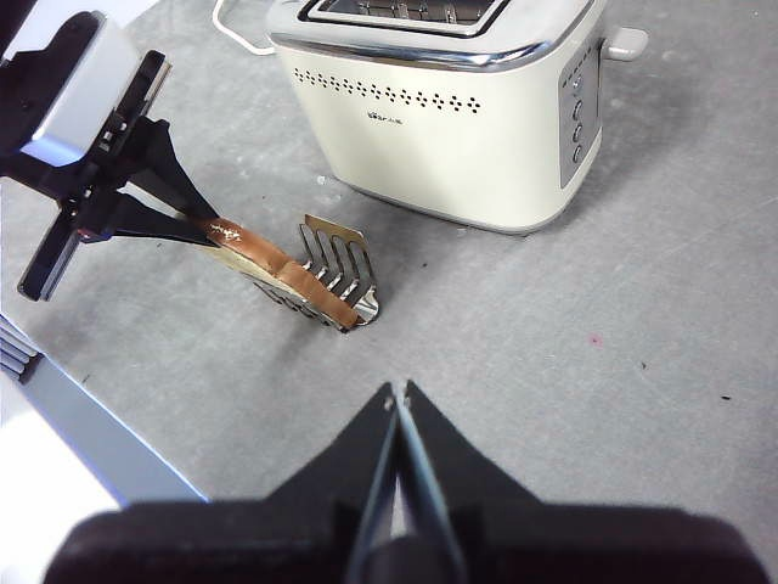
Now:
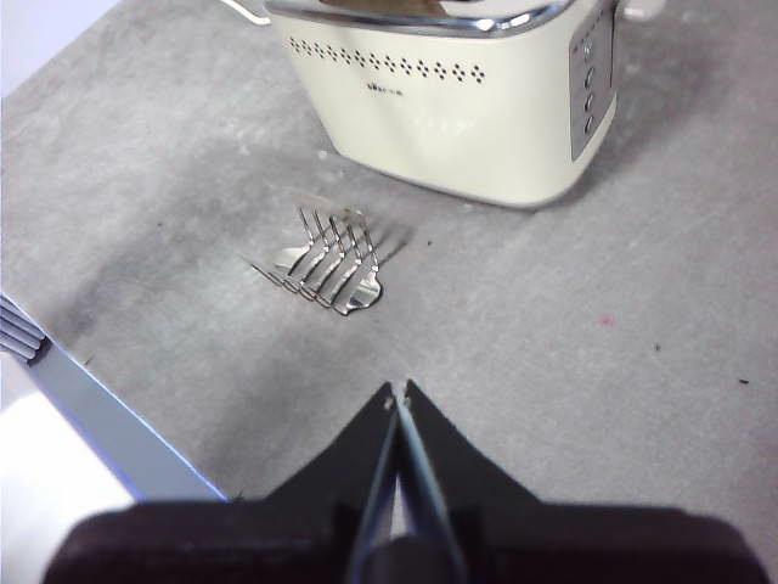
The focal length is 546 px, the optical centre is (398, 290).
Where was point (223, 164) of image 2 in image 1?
[222, 188]
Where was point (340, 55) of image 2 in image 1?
[343, 85]
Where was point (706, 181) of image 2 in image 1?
[687, 209]
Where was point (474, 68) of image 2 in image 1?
[470, 100]
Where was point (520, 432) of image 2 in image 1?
[514, 447]
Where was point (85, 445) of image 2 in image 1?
[81, 462]
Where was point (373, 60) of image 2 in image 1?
[374, 90]
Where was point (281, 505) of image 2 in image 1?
on the gripper
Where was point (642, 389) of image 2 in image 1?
[630, 405]
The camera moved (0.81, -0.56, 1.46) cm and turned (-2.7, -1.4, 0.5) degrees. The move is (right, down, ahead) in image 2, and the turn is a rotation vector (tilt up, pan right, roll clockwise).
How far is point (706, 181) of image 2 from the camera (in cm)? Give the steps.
Match in image 1: (687, 209)
Lens distortion: small
With the camera's turn undone = (687, 209) rotated by (2.7, 1.4, -0.5) degrees = (706, 179)
Disparity in y = 179 - 181 = -2 px, too small to triangulate
Depth ≈ 42.3 cm
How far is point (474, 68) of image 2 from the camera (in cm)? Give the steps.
Match in image 1: (470, 100)
Lens distortion: small
With the camera's turn undone = (470, 100) rotated by (2.7, 1.4, -0.5) degrees = (483, 69)
Disparity in x = 483 - 474 = 9 px, too small to triangulate
Depth ≈ 33.8 cm
